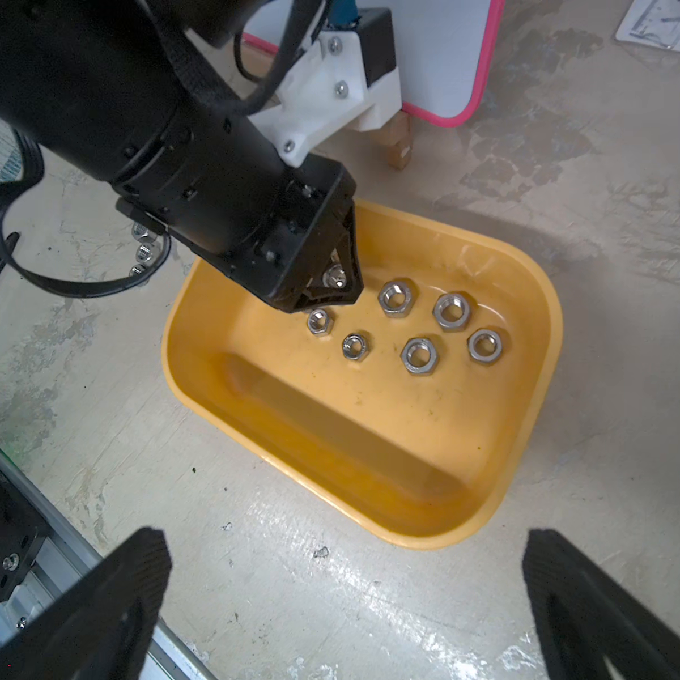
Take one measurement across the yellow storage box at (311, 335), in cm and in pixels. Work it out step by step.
Actual span ≈ 24.8 cm
Edges: (185, 281), (532, 429)
Apparent span = √((532 − 185)² + (429 − 281)²) = 377 px
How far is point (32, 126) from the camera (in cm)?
11.4
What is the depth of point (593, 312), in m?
0.25
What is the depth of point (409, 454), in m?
0.27
